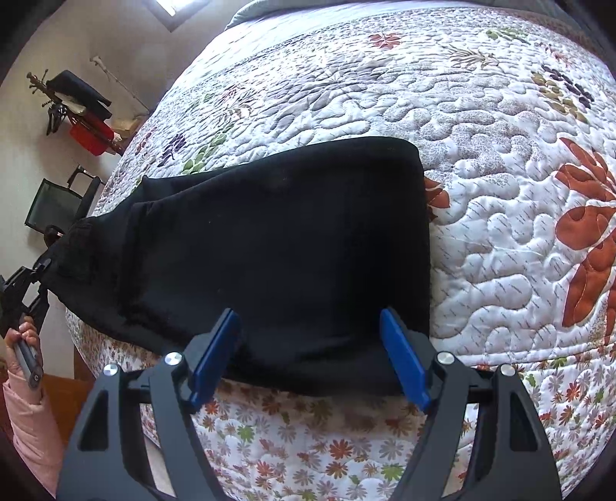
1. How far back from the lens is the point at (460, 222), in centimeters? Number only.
11.5
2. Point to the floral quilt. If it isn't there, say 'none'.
(500, 215)
